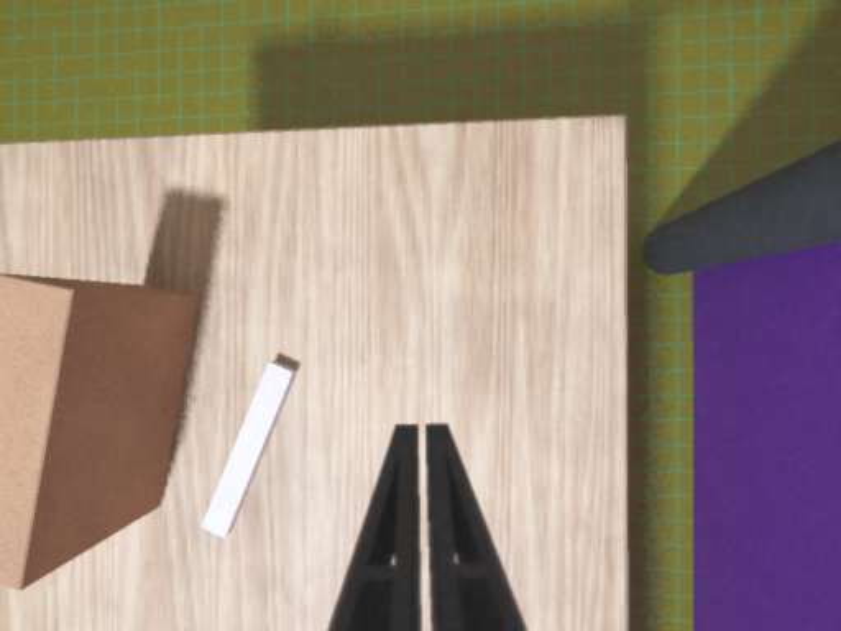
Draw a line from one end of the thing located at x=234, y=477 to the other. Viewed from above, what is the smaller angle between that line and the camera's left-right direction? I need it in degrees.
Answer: 67°
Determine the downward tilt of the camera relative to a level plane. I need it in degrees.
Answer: 83°
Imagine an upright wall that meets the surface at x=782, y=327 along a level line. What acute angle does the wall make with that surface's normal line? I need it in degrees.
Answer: 90°
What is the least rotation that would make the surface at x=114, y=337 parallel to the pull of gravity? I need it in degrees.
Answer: 0°
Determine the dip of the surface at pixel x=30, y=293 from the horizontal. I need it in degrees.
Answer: 0°
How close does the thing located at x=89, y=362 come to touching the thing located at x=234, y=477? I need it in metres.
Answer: 0.03 meters
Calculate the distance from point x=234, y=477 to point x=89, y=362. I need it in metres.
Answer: 0.11 meters
